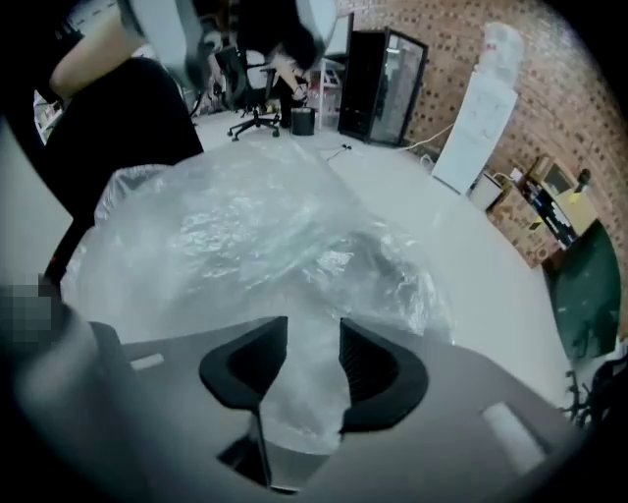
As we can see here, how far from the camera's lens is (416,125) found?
1.026 meters

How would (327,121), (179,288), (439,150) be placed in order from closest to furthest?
(179,288) → (439,150) → (327,121)

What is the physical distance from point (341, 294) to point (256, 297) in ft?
0.776

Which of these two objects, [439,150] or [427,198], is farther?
[439,150]

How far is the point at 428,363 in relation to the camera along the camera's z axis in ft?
0.933

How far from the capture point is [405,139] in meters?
1.189

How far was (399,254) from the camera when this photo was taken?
1.573ft

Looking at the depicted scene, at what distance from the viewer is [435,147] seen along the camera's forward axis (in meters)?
1.007

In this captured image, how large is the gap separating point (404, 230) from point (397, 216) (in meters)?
0.083

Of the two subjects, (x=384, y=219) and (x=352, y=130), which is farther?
(x=352, y=130)

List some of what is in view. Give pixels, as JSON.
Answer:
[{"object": "bag", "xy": [264, 231]}]

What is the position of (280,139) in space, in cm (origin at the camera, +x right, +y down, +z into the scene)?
(-31.4, -96.0, 115.4)

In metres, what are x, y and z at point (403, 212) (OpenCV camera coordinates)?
(0.421, -0.159, 0.631)

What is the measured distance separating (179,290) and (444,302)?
0.849 m

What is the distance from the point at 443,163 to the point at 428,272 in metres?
0.947

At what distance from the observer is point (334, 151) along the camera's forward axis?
3.323ft

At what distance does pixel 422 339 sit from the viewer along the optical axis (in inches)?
12.71

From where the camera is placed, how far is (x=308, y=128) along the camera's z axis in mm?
1194
